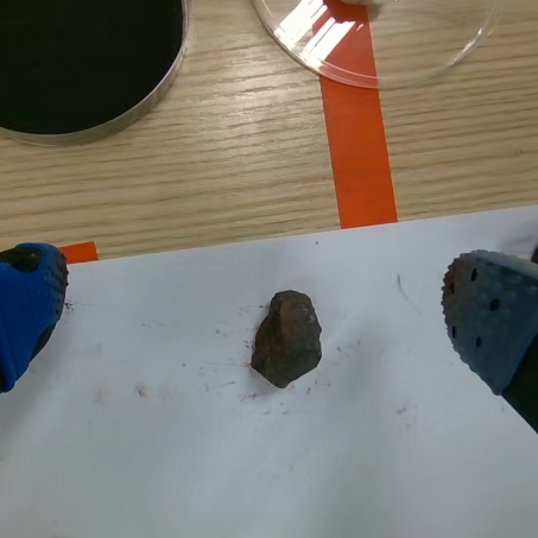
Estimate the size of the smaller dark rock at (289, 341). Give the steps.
True size ≈ 2.8 cm
Endpoints: (271, 383), (309, 300)
Apparent size = sqrt((309 - 271)^2 + (383 - 300)^2) = 91 px
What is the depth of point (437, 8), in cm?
16.2
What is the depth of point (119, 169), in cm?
15.3
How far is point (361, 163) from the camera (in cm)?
15.8
